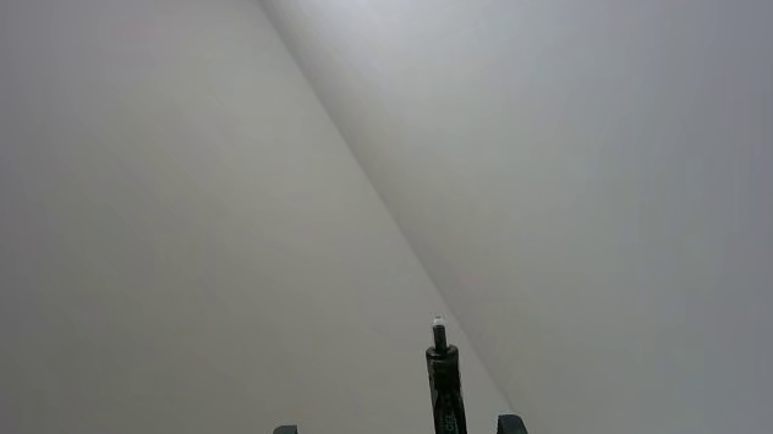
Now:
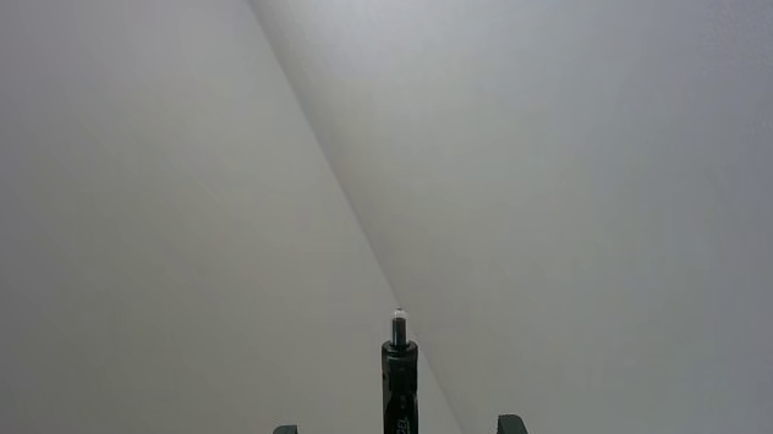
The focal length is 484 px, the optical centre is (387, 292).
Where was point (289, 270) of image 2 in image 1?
[336, 276]
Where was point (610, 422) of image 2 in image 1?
[663, 407]
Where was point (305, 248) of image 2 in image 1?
[349, 254]
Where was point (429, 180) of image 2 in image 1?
[464, 179]
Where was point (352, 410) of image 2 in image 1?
[406, 408]
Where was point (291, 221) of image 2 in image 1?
[335, 229]
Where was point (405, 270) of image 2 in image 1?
[448, 268]
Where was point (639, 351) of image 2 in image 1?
[685, 334]
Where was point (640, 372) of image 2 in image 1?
[688, 355]
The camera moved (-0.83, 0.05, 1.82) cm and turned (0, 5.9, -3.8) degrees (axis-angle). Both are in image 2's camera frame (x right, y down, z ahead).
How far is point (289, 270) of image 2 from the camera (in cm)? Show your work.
Same point in image 1: (336, 276)
Lens distortion: small
Corrected for the turn = (336, 276) rotated by (0, -5.9, 3.8) degrees = (286, 271)
Shift in x = 286 - 289 = -3 px, too small to triangulate
Estimated depth: about 77.3 cm
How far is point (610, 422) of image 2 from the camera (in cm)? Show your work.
Same point in image 1: (663, 407)
Lens distortion: small
Corrected for the turn = (663, 407) rotated by (0, -5.9, 3.8) degrees = (593, 417)
Shift in x = 593 - 610 = -17 px
Pixels from centre = 593 - 387 = 206 px
Depth = (focal length * move right - pixels from centre * move ahead) / shift = (484 * (-0.83) - 206 * 1.82) / (-17) = (-401.72 - 374.92) / (-17) = -776.64 / (-17) = 45.7 cm
